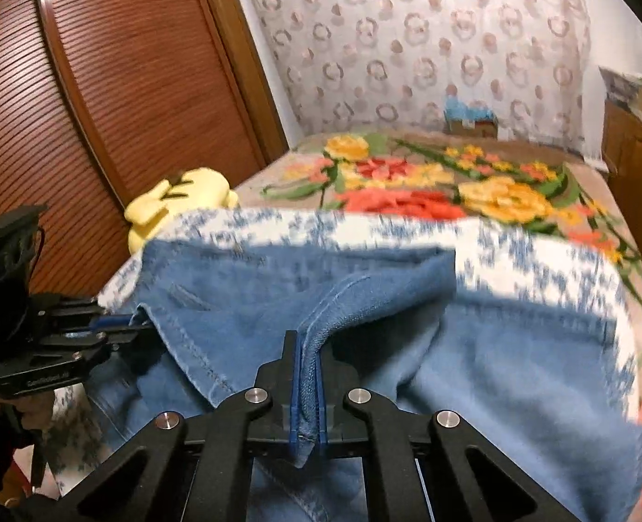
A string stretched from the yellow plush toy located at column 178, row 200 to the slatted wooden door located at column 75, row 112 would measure 46.9 centimetres.
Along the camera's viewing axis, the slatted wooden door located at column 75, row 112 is 56.5 centimetres out.
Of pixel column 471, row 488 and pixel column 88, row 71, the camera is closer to pixel column 471, row 488.
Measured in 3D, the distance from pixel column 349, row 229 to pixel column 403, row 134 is 112.3 centimetres.
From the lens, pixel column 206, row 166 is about 107.4 centimetres away.
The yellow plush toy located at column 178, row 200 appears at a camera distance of 78.0 centimetres.
